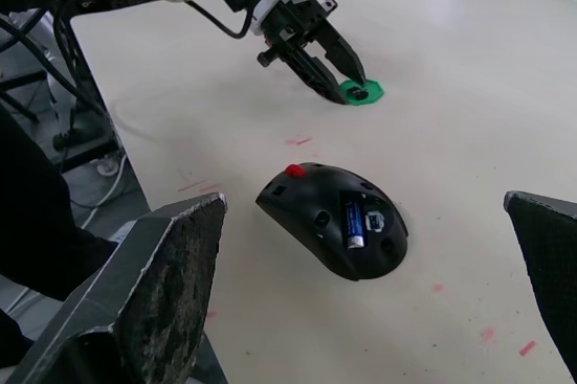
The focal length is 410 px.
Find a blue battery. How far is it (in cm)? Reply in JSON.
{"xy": [354, 217], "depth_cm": 24.8}
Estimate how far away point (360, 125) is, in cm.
36.4
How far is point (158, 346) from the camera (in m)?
0.065
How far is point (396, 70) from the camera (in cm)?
43.9
